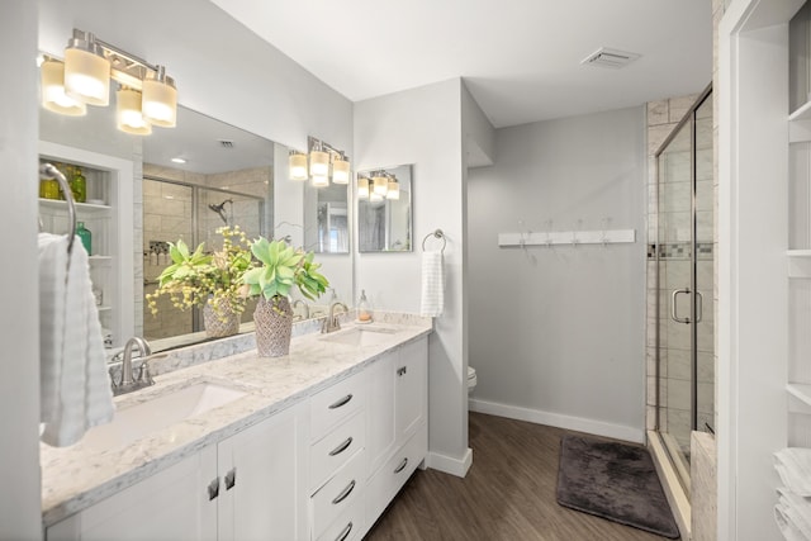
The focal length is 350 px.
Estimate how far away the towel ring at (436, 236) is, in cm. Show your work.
Edges: (421, 241), (447, 241)
Real span ≈ 16.6 cm
Apparent span = 447 - 421 = 26 px
Distance from the camera = focal length * real span / apparent span = 350 * 16.6 / 26 = 223.5 cm
